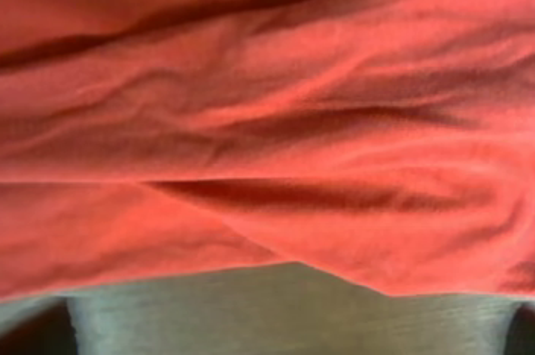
fingertips to the red-orange cotton T-shirt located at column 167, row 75: 0.048 meters left, 0.016 meters up and 0.112 meters forward
